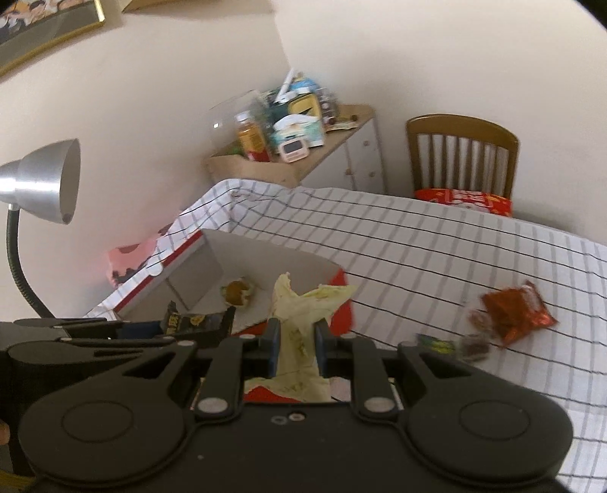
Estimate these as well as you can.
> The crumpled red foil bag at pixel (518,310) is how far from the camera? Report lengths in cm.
Around 26.3 centimeters.
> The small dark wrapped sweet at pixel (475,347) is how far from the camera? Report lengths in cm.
Around 27.0 centimeters.
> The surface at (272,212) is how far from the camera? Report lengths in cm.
Around 64.6 centimeters.
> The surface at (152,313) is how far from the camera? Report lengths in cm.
Around 41.4 centimeters.
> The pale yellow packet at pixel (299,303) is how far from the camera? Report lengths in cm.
Around 14.5 centimeters.
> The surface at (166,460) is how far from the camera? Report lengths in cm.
Around 3.7 centimeters.
